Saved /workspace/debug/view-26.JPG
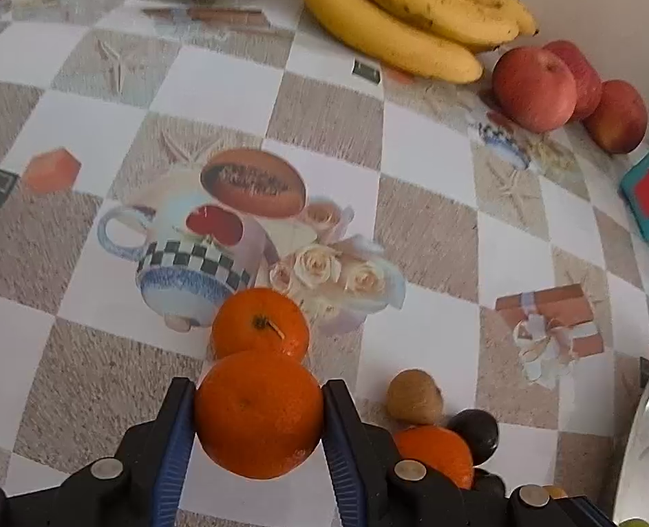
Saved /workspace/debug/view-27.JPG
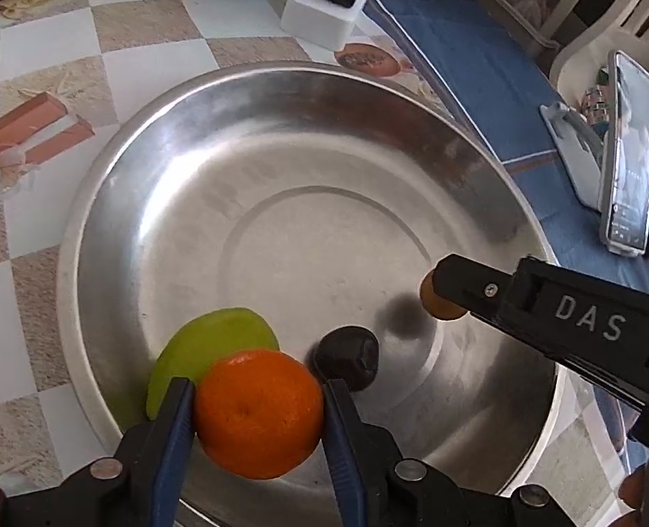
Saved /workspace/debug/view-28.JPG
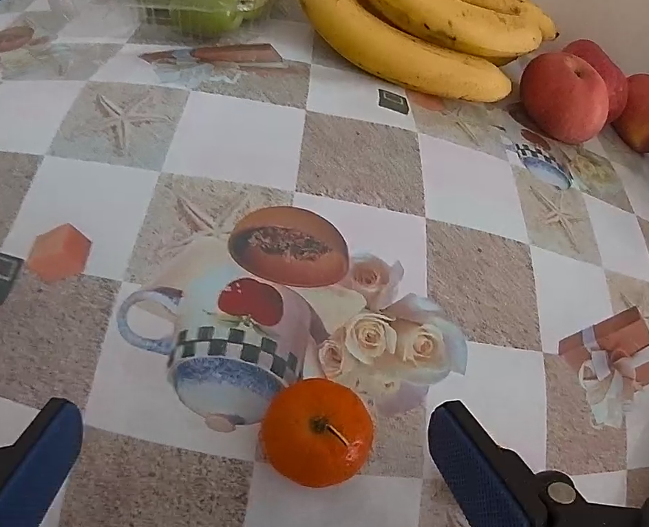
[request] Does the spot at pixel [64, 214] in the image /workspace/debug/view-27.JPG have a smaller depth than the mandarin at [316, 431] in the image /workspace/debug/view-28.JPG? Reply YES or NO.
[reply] NO
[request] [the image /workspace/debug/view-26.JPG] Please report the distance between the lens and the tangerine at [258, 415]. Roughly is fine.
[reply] 10 cm
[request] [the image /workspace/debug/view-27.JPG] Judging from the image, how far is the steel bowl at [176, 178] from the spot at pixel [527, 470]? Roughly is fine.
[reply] 21 cm
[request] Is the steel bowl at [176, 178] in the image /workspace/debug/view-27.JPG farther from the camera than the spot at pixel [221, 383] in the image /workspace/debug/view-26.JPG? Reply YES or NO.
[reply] YES
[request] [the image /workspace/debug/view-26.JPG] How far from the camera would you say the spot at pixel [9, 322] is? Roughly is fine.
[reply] 14 cm
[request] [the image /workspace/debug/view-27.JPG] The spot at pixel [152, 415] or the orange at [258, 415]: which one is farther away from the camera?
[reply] the spot at pixel [152, 415]
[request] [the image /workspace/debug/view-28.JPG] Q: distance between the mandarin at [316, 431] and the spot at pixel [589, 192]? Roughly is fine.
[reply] 27 cm
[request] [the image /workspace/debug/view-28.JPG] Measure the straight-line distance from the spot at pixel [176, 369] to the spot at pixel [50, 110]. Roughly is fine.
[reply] 17 cm
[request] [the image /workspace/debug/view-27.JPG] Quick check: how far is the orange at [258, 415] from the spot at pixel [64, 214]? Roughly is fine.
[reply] 14 cm
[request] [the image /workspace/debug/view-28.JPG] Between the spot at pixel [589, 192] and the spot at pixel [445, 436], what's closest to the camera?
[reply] the spot at pixel [445, 436]
